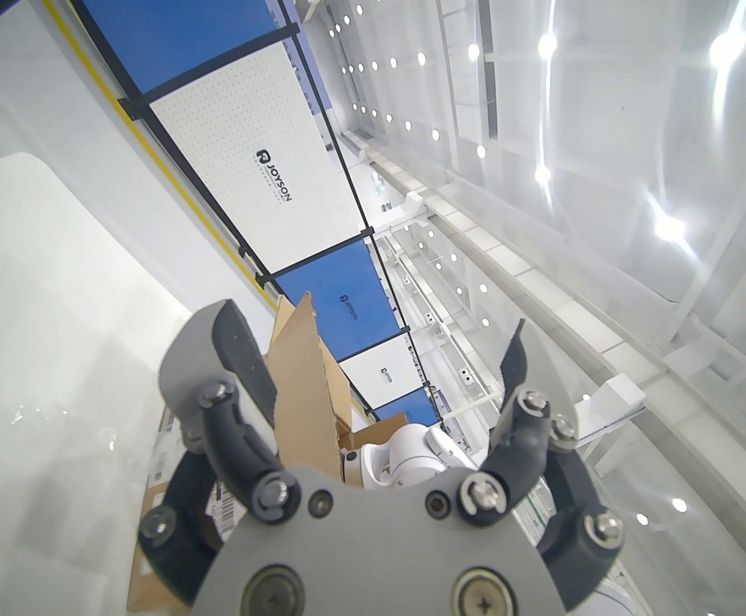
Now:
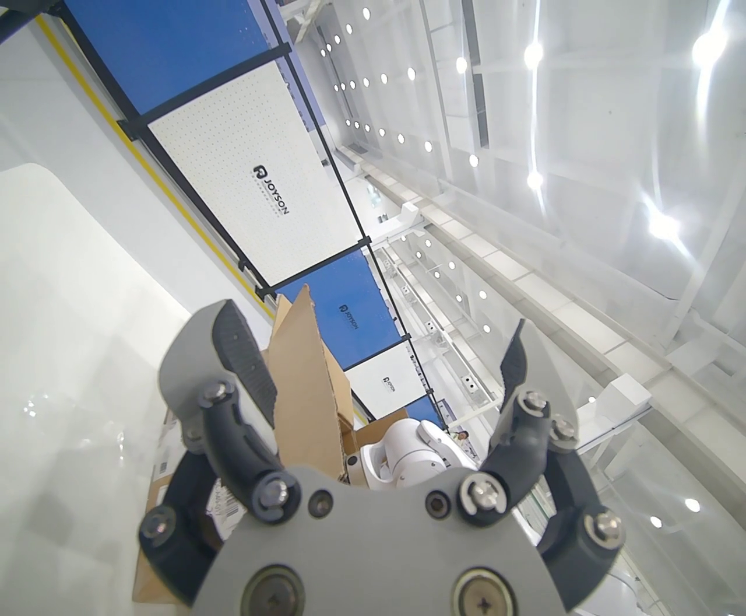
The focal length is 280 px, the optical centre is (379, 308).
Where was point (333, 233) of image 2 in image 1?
[336, 221]
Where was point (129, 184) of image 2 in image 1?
[128, 165]
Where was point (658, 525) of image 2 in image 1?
[644, 522]
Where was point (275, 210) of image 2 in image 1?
[277, 196]
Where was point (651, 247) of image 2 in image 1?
[656, 248]
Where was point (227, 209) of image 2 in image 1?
[228, 194]
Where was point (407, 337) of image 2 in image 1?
[406, 329]
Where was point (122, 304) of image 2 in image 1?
[117, 303]
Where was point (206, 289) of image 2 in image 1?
[205, 276]
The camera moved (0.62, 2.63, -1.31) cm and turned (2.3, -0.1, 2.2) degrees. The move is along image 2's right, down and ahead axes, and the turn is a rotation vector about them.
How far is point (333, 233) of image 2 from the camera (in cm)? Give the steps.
In image 1: (336, 221)
Lens distortion: small
Without the rotation = (336, 221) rotated by (-2.3, 0.1, -2.2) degrees = (334, 235)
Shift in y = 235 - 233 = 2 px, too small to triangulate
Depth ~ 253.2 cm
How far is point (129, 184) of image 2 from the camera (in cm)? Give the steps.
In image 1: (128, 165)
Lens distortion: too large to triangulate
Depth ~ 155.0 cm
